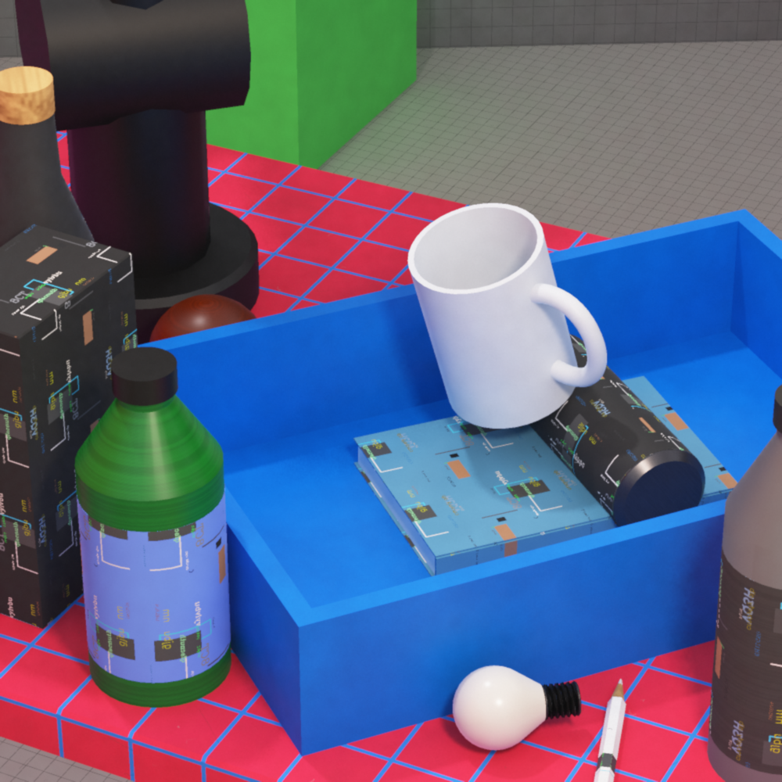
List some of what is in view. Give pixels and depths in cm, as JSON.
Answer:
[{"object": "bottle", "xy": [153, 541], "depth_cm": 130.5}, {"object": "box", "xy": [52, 403], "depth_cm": 135.9}]

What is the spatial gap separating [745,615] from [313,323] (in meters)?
0.355

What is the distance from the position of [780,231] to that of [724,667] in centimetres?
231.6

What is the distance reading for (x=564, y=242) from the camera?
1738 mm

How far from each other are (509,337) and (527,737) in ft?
0.716

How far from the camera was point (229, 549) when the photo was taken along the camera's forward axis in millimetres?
1360

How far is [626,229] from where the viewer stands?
140.01 inches

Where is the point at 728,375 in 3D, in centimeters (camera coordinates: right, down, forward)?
(18.9, -0.9, 160.2)

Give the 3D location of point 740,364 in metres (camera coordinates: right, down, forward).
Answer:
(0.197, -0.015, 1.611)

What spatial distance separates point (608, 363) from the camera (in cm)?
161.3

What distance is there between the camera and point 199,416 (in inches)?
59.75

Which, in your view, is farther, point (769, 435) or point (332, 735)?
point (769, 435)

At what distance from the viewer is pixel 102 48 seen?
60.55 inches

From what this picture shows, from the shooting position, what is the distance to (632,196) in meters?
3.629

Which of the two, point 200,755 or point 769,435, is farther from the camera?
point 769,435

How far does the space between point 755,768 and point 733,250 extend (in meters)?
0.408

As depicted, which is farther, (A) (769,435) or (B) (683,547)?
(A) (769,435)

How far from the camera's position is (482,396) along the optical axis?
147.3 centimetres
